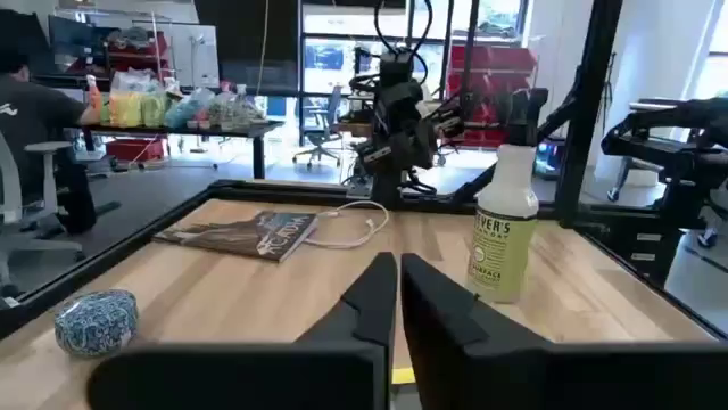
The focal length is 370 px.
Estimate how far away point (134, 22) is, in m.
3.903
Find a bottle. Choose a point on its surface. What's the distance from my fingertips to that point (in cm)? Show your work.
Where the fingertips would meet: at (400, 273), depth ~ 11.0 cm
Bottle: at (506, 198), depth ~ 40.5 cm
Ahead = object depth - fingertip depth = 40.5 - 11.0 = 29.5 cm
Right of the fingertips ~ 14.4 cm
Down from the fingertips ~ -3.1 cm
Distance = sqrt(ahead**2 + right**2 + down**2) = sqrt(29.5**2 + 14.4**2 + (-3.1)**2) = 33.0 cm
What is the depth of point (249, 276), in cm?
48.2
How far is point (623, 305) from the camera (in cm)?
45.0
